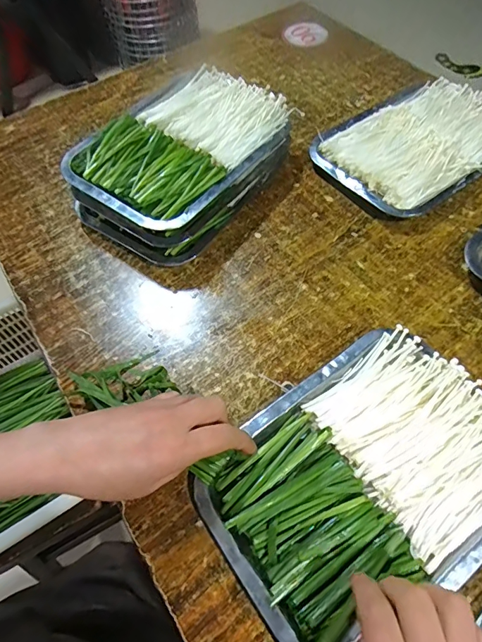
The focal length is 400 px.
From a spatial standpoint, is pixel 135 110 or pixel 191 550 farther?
pixel 135 110

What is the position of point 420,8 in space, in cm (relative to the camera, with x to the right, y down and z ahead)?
(91.8, -160.0, 206.8)

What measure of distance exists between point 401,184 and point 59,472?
1.512 feet

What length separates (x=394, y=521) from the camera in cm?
31.7

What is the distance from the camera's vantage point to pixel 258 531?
0.319 meters

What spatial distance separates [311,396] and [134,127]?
0.376 meters

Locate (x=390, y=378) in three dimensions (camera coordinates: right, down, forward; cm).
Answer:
(13.7, 5.3, 37.2)

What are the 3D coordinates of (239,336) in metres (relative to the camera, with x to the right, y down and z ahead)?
(-0.002, 0.017, 0.421)

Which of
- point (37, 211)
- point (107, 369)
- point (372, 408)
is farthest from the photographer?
point (37, 211)

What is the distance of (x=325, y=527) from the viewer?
1.041ft

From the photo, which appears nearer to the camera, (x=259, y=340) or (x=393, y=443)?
(x=393, y=443)

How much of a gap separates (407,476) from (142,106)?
50.7cm

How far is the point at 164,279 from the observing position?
18.32 inches

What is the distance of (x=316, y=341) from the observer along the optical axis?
1.360 feet

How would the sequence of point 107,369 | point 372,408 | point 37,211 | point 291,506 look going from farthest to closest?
point 37,211
point 107,369
point 372,408
point 291,506

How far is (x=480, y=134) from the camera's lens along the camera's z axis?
51.9 centimetres

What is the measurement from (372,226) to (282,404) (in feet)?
0.827

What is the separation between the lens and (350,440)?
34.9cm

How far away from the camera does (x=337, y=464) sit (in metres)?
0.346

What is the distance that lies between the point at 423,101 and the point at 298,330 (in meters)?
0.383

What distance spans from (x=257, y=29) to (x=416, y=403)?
2.216ft

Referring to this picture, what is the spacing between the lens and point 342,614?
0.946 feet

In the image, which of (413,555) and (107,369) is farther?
(107,369)
